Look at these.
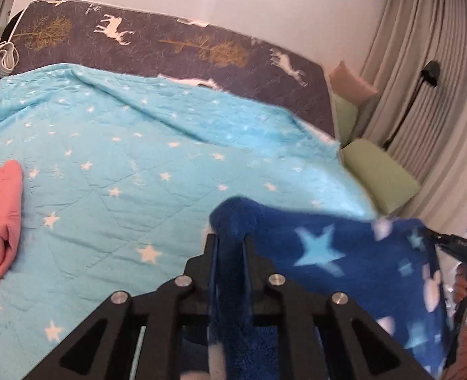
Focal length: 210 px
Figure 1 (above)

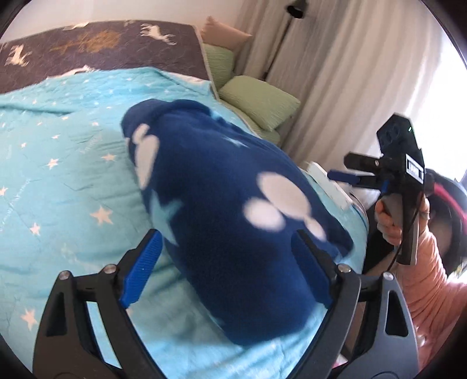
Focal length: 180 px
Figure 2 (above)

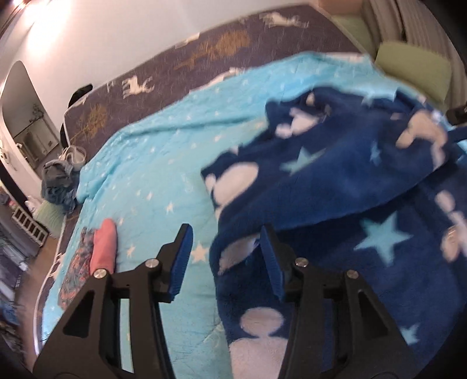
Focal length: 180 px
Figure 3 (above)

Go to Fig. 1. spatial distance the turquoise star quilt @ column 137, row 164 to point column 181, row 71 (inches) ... 25
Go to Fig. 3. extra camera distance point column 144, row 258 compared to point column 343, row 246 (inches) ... 5
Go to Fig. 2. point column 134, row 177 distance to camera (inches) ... 10
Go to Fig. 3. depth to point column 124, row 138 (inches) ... 29
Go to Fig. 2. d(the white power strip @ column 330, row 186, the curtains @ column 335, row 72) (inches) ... 32
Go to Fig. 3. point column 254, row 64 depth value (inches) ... 26
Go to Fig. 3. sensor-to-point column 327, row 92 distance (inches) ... 10
